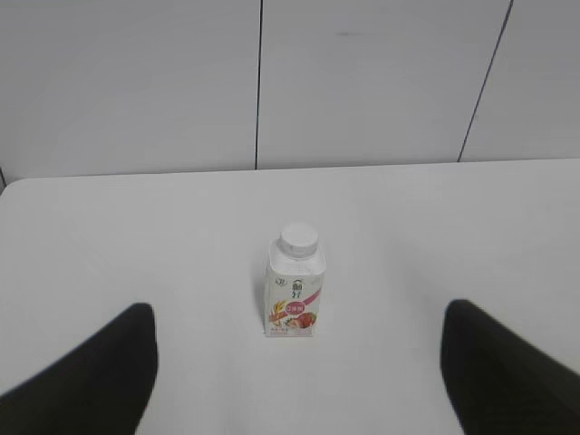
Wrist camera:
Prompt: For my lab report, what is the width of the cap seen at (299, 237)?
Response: 0.04 m

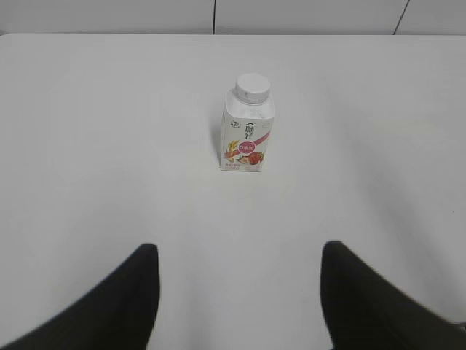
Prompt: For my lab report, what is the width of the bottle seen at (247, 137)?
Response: 0.06 m

